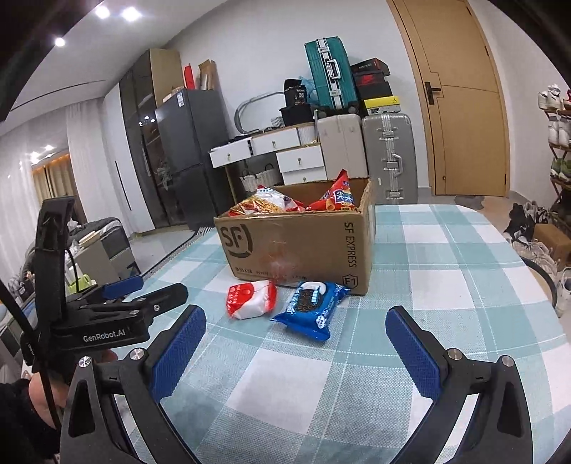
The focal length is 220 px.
A grasp on the red-and-white packet @ column 252, row 298 requires a jaw opening of about 7.1 centimeters.
The blue cookie packet @ column 312, row 309 is at a depth of 23.9 centimeters.
Measured point to point, the red-and-white packet @ column 252, row 298 and the cardboard SF box @ column 307, row 243 are 10.5 centimeters apart.
Checking the red snack bag @ column 337, row 196 against the noodle bag @ column 264, row 203, the one with less depth is the red snack bag.
